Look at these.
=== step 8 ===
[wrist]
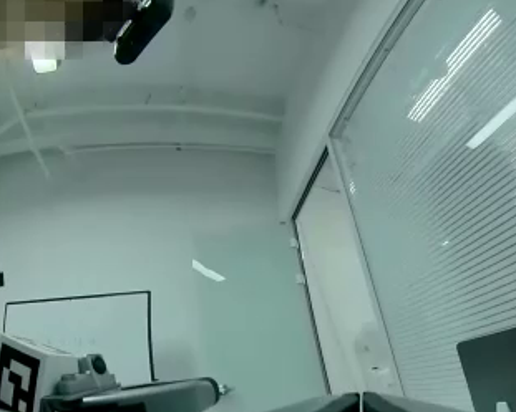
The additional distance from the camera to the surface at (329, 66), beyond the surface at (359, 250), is 0.6 m.
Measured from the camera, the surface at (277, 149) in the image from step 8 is 2.7 m away.
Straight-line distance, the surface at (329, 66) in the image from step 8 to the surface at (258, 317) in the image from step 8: 1.9 m.
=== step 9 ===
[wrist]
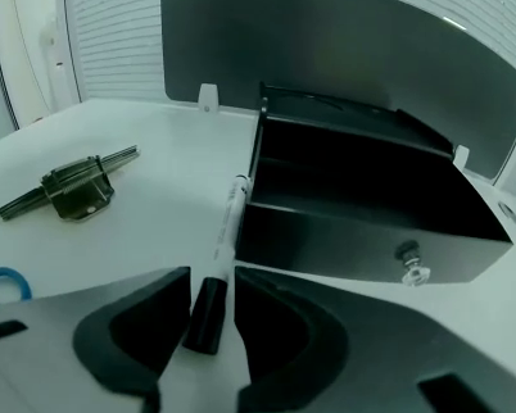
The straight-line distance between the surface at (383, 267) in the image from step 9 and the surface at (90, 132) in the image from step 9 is 0.4 m.
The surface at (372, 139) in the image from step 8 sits 1.1 m from the camera.
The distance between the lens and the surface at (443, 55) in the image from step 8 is 0.7 m.
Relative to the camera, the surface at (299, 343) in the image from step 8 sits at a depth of 1.7 m.
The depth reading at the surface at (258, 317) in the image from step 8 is 1.8 m.
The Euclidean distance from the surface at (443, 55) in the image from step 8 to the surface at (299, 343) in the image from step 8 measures 1.9 m.
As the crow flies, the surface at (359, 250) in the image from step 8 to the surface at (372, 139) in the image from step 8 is 0.5 m.
